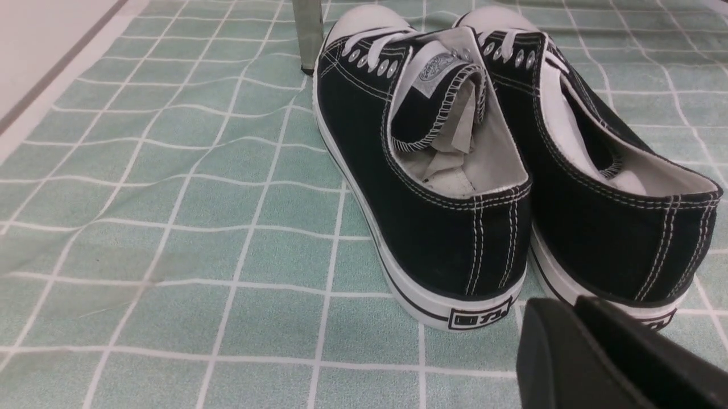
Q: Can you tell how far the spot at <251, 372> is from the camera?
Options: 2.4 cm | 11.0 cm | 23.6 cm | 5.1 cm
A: 23.6 cm
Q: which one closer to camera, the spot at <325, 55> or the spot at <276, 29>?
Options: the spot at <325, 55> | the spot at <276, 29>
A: the spot at <325, 55>
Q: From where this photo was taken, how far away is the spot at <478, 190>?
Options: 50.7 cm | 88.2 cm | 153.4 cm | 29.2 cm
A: 29.2 cm
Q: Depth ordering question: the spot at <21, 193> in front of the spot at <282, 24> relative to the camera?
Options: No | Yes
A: Yes
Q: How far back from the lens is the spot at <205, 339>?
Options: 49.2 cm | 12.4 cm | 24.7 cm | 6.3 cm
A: 24.7 cm
